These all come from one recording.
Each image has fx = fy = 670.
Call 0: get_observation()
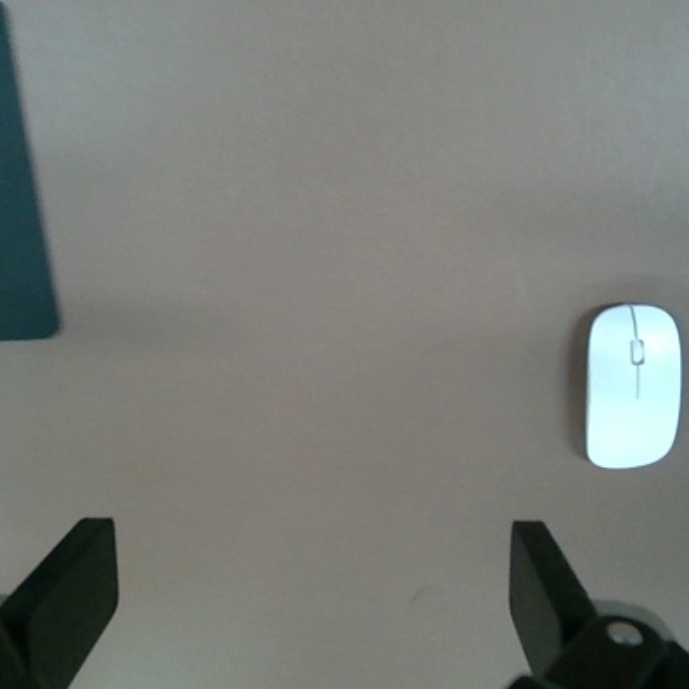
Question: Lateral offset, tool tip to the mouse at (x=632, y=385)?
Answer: right: 18.2 cm

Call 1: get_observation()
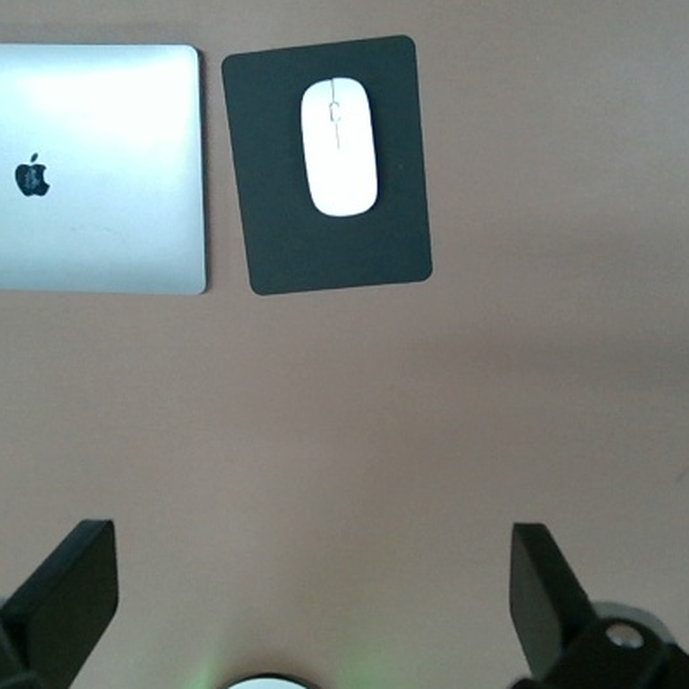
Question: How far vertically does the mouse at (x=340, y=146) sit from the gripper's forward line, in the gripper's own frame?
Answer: up: 15.8 cm

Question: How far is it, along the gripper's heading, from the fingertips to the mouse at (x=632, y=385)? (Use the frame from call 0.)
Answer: about 25.0 cm

